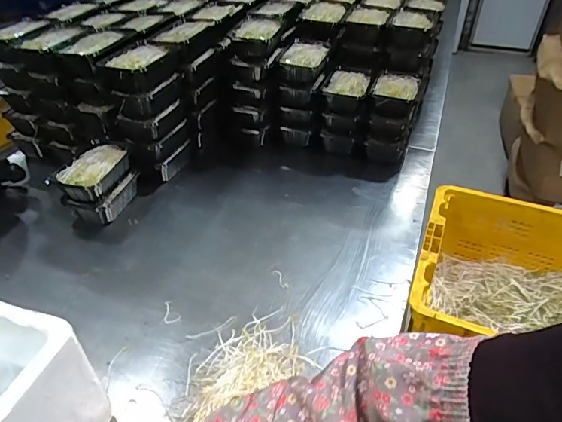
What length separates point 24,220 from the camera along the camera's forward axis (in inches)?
39.52

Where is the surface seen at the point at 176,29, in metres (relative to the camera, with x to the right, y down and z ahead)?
(-0.258, -0.449, 1.065)

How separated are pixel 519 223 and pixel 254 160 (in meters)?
0.697

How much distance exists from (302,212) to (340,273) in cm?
20.4

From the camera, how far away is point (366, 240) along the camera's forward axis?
0.957 metres

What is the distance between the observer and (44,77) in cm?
100.7

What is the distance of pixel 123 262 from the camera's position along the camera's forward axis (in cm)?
89.4

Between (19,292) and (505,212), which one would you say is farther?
(505,212)

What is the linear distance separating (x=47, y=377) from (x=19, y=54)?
820 millimetres

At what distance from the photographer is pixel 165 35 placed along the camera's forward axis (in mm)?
1040

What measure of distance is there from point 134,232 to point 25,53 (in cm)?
47.8

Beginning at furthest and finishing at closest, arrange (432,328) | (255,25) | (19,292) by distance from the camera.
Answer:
(255,25), (19,292), (432,328)

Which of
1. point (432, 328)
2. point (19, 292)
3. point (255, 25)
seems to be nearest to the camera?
point (432, 328)

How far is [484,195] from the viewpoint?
964 mm

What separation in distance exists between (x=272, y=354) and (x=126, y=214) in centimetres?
51.0

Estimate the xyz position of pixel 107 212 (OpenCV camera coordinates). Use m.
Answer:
(-0.389, 0.003, 0.966)

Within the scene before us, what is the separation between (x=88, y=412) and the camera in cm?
57.9

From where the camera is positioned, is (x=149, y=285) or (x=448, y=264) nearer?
(x=149, y=285)

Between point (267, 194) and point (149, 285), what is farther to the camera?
point (267, 194)

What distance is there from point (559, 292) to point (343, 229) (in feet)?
1.574

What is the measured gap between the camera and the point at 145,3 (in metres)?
1.224

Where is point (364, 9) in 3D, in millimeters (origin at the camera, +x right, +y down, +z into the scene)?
(230, -554, 1188)

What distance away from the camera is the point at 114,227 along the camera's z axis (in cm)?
98.3
